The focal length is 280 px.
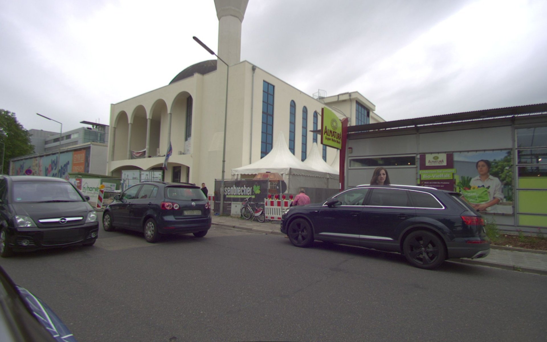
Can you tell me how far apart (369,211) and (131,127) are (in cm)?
3432

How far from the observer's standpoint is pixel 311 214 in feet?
24.5

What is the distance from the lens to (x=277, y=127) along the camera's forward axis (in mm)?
26811

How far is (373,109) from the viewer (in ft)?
151

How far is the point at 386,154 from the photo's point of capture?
15.4 m

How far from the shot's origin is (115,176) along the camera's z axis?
37010mm

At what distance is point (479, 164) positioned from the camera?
12820 millimetres

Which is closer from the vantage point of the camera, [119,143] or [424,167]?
[424,167]

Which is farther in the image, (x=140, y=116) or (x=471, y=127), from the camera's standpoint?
(x=140, y=116)

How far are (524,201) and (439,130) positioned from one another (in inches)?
175

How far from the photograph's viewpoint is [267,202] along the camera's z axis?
13.6m

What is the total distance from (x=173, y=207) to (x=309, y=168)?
14.0 metres

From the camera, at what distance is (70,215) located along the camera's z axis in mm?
6463

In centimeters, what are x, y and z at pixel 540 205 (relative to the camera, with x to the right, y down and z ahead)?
(1104, 140, 1158)

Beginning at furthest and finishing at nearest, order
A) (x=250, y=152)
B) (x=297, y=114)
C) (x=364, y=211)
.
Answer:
(x=297, y=114), (x=250, y=152), (x=364, y=211)

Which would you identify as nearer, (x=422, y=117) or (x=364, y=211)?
(x=364, y=211)

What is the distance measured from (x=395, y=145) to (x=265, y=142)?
41.3 feet

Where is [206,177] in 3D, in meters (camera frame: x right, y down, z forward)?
(-5.63, 0.65, 25.49)

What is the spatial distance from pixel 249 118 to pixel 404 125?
12.7 metres

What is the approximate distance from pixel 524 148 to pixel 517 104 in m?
2.17

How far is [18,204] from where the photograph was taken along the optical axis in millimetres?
6011

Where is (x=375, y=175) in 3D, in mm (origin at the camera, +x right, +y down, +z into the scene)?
(5844, 295, 15700)

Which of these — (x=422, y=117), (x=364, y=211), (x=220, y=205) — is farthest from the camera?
(x=422, y=117)
